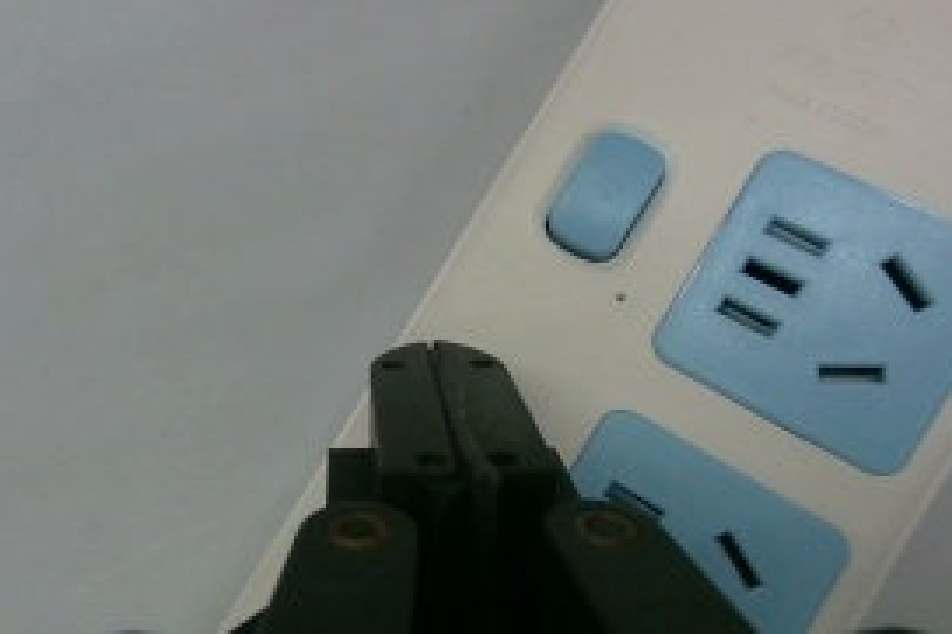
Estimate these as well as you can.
Sweeping a vertical line from the image's left edge toward its right, would it reach the cream power strip before the blue switch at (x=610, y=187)? -> No.
Suppose the cream power strip gets flicked horizontally so it leaves the picture as soon as possible. Does it go left or right? -> Right.
